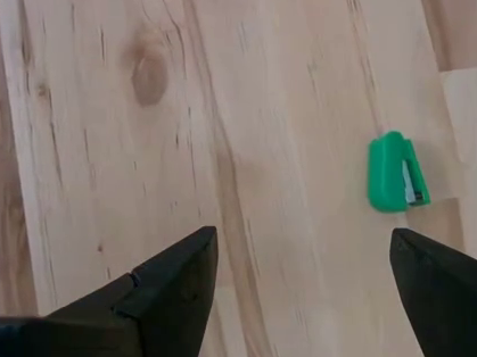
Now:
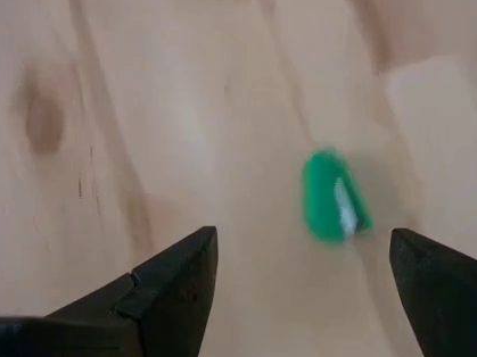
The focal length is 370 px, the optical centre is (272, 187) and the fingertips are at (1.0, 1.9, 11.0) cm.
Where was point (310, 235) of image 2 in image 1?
[370, 205]
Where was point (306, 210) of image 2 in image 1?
[371, 183]
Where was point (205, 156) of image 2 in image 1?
[288, 128]
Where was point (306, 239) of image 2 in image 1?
[368, 208]
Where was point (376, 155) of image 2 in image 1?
[432, 142]
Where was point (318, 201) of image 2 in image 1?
[385, 176]
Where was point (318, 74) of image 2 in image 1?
[390, 66]
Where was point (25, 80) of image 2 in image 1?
[134, 39]
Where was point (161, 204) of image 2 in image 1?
[247, 164]
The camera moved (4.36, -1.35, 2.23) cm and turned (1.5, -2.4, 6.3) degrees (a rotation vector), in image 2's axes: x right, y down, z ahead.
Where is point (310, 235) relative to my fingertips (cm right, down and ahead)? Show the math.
In image 1: (370, 205)
Lens distortion: small
Without the rotation = (370, 205) rotated by (-1.5, 2.4, -6.3) degrees = (389, 203)
Shift in x = 389 - 310 = 79 px
Pixels from centre = 389 - 272 = 117 px
Depth = (focal length * move right - pixels from centre * move ahead) / shift = (370 * 4.36 - 117 * 2.23) / 79 = (1613.2 - 260.91) / 79 = 1352.29 / 79 = 17.1 cm
Right of the camera = (x - centre x) * depth / focal length = (310 - 272) * 17.1 / 370 = 1.8 cm
Down from the camera = (y - centre y) * depth / focal length = (235 - 187) * 17.1 / 370 = 2.2 cm
From the fingertips = (right, down, depth) - fingertips = (1.8, 2.2, 17.1) - (1.0, 1.9, 11.0) = (0.8, 0.3, 6.1) cm
Between the fingers? no
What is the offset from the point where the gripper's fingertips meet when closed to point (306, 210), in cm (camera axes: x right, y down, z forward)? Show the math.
In image 1: (371, 183)
Lens distortion: small
Without the rotation = (371, 183) rotated by (-1.5, 2.4, -6.3) degrees = (387, 181)
Shift in x = 387 - 306 = 81 px
Pixels from centre = 387 - 272 = 115 px
Depth = (focal length * move right - pixels from centre * move ahead) / shift = (370 * 4.36 - 115 * 2.23) / 81 = (1613.2 - 256.45) / 81 = 1356.75 / 81 = 16.8 cm
Right of the camera = (x - centre x) * depth / focal length = (306 - 272) * 16.8 / 370 = 1.5 cm
Down from the camera = (y - centre y) * depth / focal length = (210 - 187) * 16.8 / 370 = 1.0 cm
From the fingertips = (right, down, depth) - fingertips = (1.5, 1.0, 16.8) - (1.0, 1.9, 11.0) = (0.5, -0.9, 5.8) cm
Between the fingers? no
